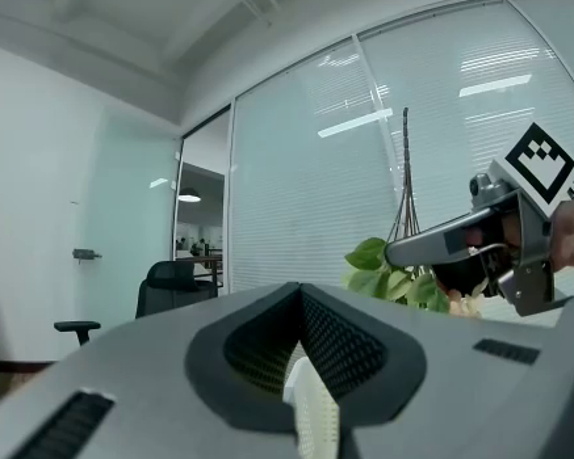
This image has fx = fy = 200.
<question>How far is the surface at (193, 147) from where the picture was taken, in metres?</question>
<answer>around 2.20 m</answer>
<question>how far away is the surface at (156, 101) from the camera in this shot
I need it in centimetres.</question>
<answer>around 170 cm</answer>
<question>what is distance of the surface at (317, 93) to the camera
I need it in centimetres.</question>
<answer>around 99 cm</answer>
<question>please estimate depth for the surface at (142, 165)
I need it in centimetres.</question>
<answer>around 162 cm</answer>
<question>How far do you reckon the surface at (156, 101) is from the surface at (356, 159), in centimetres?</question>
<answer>around 227 cm</answer>
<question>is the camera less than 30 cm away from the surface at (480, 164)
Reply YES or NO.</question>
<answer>NO</answer>
